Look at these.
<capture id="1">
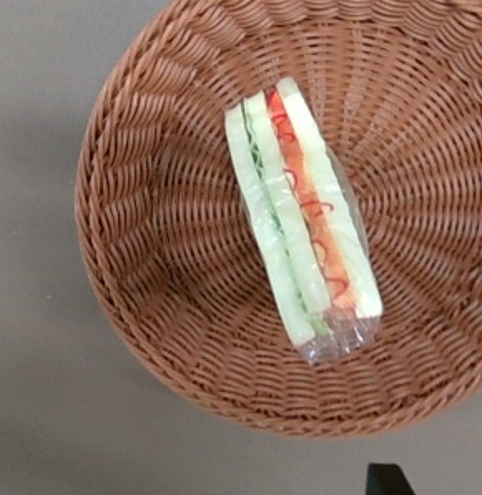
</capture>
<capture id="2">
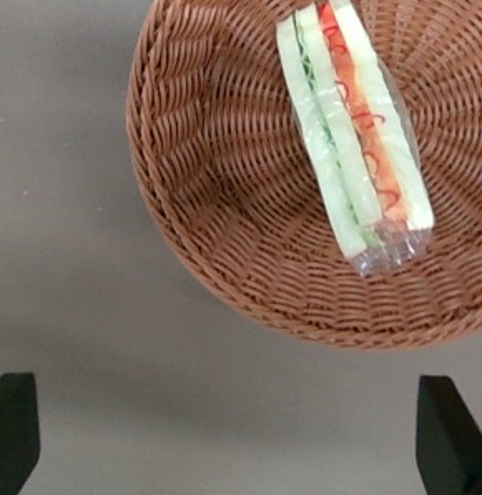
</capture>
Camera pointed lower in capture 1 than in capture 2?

no

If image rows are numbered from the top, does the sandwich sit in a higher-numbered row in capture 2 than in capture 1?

no

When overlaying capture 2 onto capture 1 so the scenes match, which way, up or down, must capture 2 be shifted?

down

